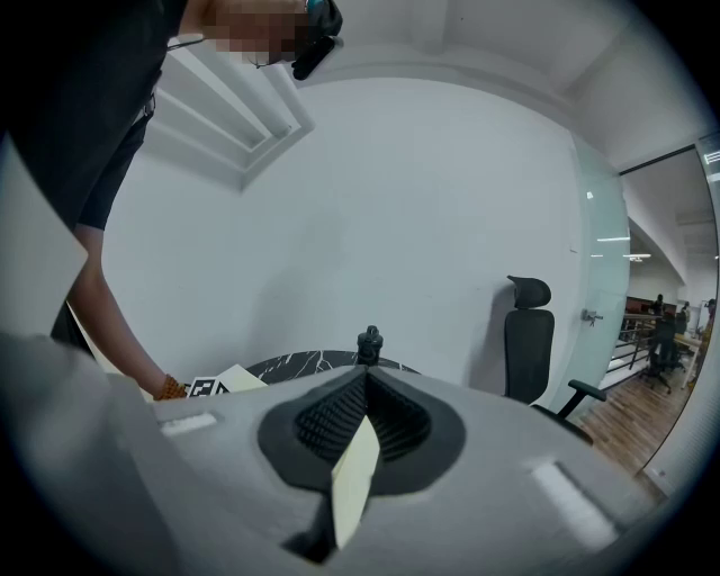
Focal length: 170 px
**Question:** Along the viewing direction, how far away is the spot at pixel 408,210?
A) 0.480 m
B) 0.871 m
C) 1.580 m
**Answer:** B)

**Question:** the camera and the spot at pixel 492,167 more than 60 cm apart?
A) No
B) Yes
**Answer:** B)

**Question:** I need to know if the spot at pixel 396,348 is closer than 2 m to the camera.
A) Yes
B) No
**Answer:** A)

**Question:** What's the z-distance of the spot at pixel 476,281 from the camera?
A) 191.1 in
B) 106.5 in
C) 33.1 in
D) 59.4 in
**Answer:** C)

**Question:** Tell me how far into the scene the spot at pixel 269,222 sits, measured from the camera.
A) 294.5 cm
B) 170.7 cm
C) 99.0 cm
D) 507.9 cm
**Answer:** C)

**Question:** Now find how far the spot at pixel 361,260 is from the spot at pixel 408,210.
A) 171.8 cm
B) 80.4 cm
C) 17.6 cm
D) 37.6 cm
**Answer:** D)

